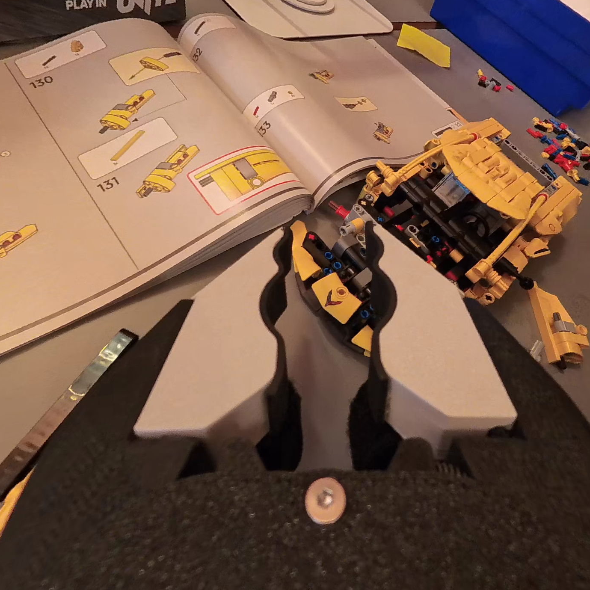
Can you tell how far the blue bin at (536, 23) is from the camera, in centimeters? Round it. 38
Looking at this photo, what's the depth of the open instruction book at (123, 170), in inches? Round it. 8
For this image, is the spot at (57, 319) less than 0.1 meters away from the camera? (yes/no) no
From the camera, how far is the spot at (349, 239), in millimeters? 205
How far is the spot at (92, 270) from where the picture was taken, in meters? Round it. 0.19
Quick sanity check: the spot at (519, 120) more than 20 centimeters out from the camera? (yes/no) yes
